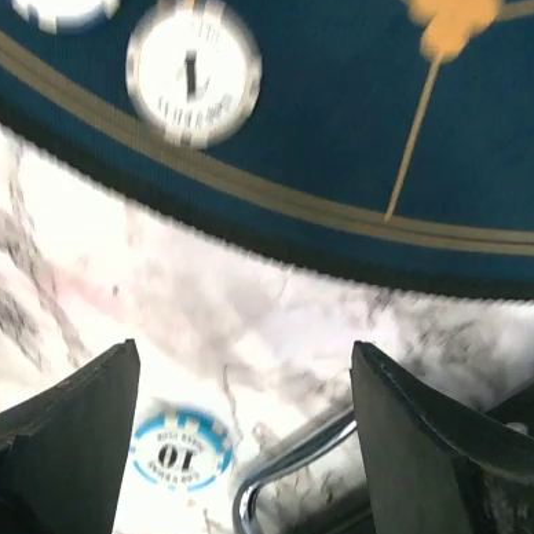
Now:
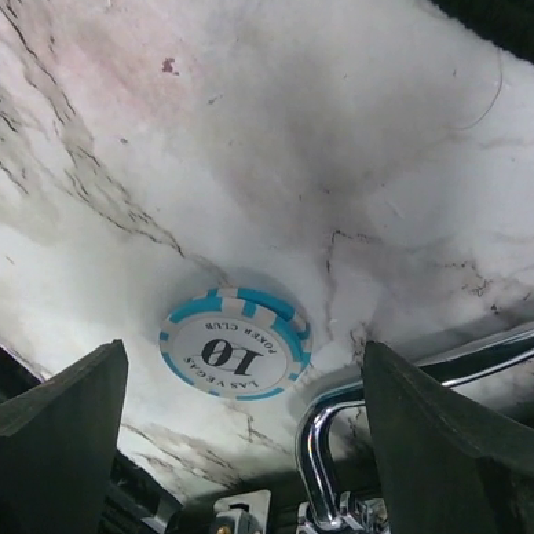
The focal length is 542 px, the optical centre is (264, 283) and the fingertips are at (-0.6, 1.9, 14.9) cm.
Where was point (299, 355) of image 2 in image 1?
[221, 450]
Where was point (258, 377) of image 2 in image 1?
[198, 469]
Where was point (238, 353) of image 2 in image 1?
[181, 453]
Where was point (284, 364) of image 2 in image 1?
[212, 456]
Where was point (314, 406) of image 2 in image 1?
[241, 486]
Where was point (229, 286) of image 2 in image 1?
[170, 409]
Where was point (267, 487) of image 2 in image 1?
out of view
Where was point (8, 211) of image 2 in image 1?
[30, 382]
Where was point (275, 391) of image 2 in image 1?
[212, 478]
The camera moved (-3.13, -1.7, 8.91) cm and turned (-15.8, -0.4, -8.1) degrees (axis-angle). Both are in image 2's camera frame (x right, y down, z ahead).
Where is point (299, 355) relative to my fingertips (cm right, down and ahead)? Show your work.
In image 1: (221, 450)
Lens distortion: small
Corrected for the turn = (221, 450) rotated by (15.8, 0.4, 8.1) degrees = (215, 289)
Shift in x = 215 - 299 = -84 px
Pixels from centre = 215 - 264 = -49 px
Depth = (focal length * move right - pixels from centre * move ahead) / shift = (542 * (-3.13) - (-49) * 8.91) / (-84) = (-1696.46 - (-436.59)) / (-84) = -1259.87 / (-84) = 15.0 cm
Right of the camera = (x - centre x) * depth / focal length = (299 - 264) * 15.0 / 542 = 1.0 cm
Down from the camera = (y - centre y) * depth / focal length = (355 - 283) * 15.0 / 542 = 2.0 cm
Offset = (right, down, depth) - fingertips = (1.0, 2.0, 15.0) - (-0.6, 1.9, 14.9) = (1.6, 0.1, 0.1) cm
Between the fingers? yes
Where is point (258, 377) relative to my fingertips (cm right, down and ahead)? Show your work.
In image 1: (198, 469)
Lens distortion: small
Corrected for the turn = (198, 469) rotated by (15.8, 0.4, 8.1) degrees = (191, 303)
Shift in y = 303 - 377 = -74 px
Pixels from centre = 303 - 283 = 20 px
Depth = (focal length * move down - pixels from centre * move ahead) / shift = (542 * (-1.7) - 20 * 8.91) / (-74) = (-921.4 - 178.2) / (-74) = -1099.6 / (-74) = 14.9 cm
Right of the camera = (x - centre x) * depth / focal length = (258 - 264) * 14.9 / 542 = -0.2 cm
Down from the camera = (y - centre y) * depth / focal length = (377 - 283) * 14.9 / 542 = 2.6 cm
Offset = (right, down, depth) - fingertips = (-0.2, 2.6, 14.9) - (-0.6, 1.9, 14.9) = (0.4, 0.7, 0.0) cm
Between the fingers? yes
